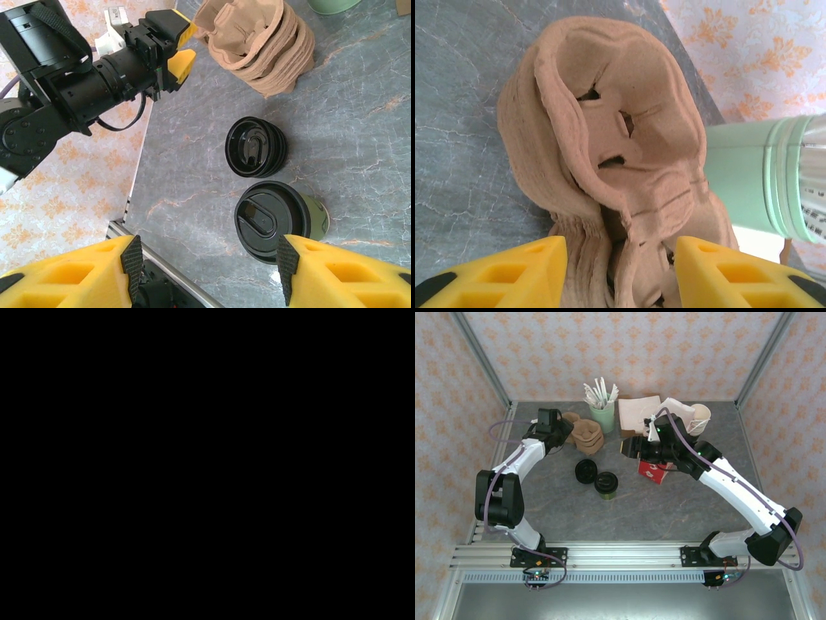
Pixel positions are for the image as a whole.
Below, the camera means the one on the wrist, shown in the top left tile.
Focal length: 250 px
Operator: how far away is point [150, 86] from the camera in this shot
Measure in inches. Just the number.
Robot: 12.9
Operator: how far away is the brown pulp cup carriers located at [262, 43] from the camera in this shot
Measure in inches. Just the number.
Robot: 11.5
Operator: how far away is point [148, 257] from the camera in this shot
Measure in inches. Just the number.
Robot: 22.8
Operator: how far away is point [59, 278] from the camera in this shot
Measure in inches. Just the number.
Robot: 2.7
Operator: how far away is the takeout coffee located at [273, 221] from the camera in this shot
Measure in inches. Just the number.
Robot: 10.2
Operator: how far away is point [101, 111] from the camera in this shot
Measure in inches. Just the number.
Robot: 11.1
